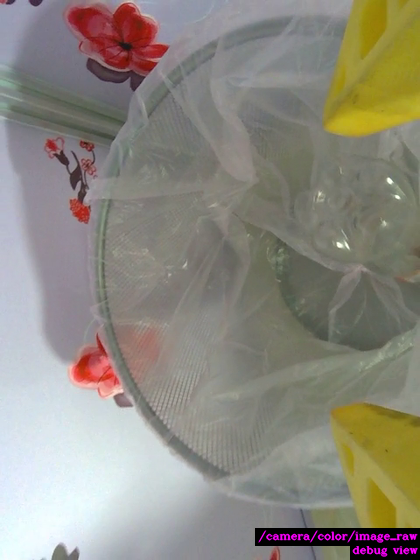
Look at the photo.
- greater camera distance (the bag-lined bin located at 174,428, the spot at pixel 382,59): bag-lined bin located at 174,428
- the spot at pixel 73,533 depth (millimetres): 284
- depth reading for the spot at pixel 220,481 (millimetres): 215
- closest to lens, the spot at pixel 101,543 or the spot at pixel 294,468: spot at pixel 294,468
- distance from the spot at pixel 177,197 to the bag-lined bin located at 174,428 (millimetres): 184
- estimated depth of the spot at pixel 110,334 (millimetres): 274
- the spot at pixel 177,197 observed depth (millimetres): 294
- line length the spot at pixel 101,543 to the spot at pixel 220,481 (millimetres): 167
